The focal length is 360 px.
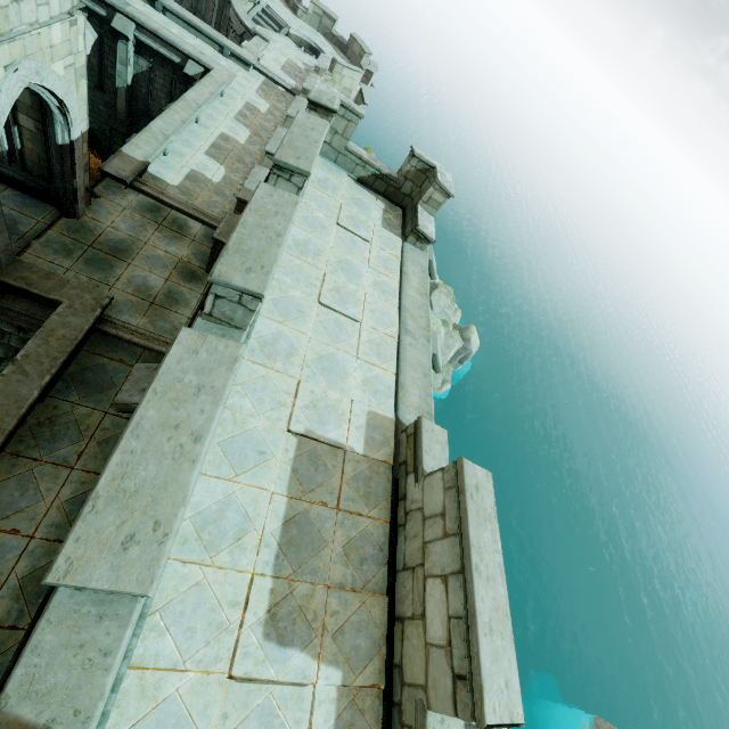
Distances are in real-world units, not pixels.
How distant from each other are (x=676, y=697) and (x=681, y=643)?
7230mm

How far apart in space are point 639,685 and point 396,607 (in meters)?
58.5

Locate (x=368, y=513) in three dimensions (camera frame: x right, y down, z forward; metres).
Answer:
(0.06, 2.05, 5.04)

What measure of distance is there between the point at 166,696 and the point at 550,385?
81.1m

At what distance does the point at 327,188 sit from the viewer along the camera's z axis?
8.73 metres

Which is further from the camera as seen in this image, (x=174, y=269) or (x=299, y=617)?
(x=174, y=269)

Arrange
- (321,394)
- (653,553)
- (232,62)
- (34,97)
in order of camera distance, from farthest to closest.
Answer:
(653,553)
(232,62)
(34,97)
(321,394)

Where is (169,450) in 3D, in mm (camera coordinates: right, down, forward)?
(-1566, 689, 2922)

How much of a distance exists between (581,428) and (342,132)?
251ft

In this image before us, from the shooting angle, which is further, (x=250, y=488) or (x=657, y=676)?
(x=657, y=676)

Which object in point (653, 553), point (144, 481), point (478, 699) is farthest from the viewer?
point (653, 553)

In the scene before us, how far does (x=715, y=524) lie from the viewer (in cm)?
7300

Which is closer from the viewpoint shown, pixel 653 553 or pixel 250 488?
pixel 250 488

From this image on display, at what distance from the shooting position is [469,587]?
3.68 m

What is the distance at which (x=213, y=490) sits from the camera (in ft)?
13.7

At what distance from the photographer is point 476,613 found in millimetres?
3535

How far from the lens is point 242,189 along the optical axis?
11930 mm

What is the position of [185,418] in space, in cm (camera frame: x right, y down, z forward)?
(-153, 46, 311)

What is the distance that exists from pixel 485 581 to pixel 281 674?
7.42 ft

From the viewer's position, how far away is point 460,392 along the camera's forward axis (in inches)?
1950

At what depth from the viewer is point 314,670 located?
3.80 meters

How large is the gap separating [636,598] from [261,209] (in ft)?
221

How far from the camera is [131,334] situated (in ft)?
30.4
